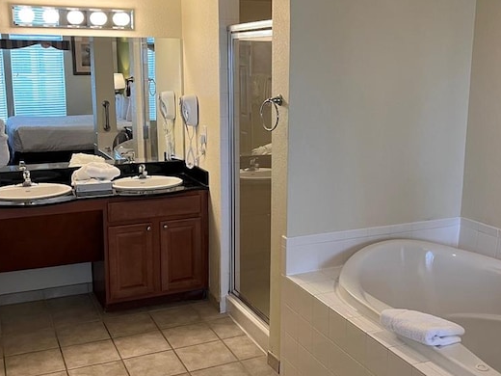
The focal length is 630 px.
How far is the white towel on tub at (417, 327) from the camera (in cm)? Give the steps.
Opposite edges: (379, 316), (461, 339)
Physical span ≈ 31.1 cm
Span in the image = √((461 - 379)² + (339 - 316)²) = 85 px
Depth = focal length × physical span / span in the image = 630 × 31.1 / 85 = 230.5 cm
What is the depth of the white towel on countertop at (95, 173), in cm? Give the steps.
Opposite edges: (71, 175), (120, 172)
Physical span ≈ 29.8 cm
Span in the image = √((120 - 71)² + (175 - 172)²) = 49 px
Depth = focal length × physical span / span in the image = 630 × 29.8 / 49 = 383.1 cm
